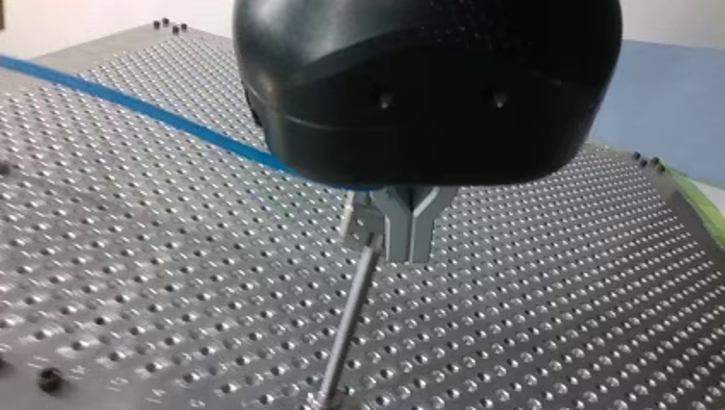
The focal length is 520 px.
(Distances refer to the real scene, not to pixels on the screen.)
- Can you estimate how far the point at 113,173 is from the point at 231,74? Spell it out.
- Thirty-one centimetres
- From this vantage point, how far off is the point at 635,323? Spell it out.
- Forty-two centimetres
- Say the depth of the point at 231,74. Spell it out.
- Sixty-eight centimetres
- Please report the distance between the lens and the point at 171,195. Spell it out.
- Forty-one centimetres
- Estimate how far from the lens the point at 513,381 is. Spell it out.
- Thirty-three centimetres
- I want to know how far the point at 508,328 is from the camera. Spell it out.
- Thirty-seven centimetres
